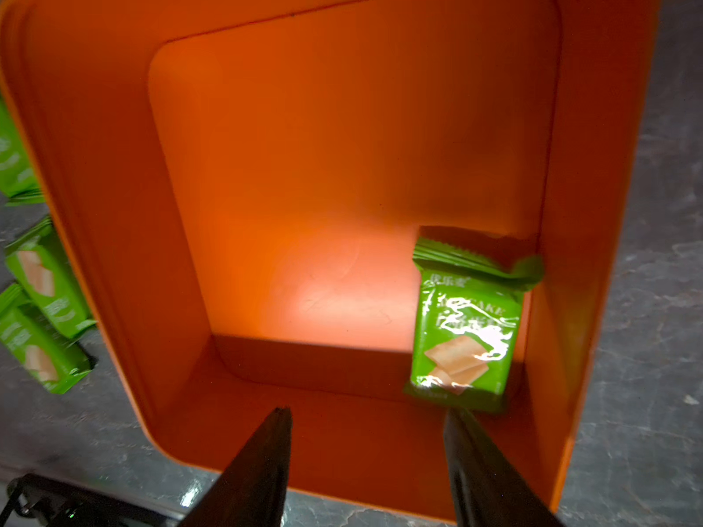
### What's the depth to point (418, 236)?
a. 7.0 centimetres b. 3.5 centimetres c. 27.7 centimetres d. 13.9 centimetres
d

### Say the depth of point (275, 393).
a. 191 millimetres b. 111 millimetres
a

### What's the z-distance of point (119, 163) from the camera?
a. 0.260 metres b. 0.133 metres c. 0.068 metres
b

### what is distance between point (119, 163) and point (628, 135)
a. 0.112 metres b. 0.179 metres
b

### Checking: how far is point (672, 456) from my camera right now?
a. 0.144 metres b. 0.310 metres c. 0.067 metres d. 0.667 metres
a

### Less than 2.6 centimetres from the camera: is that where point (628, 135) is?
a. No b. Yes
a

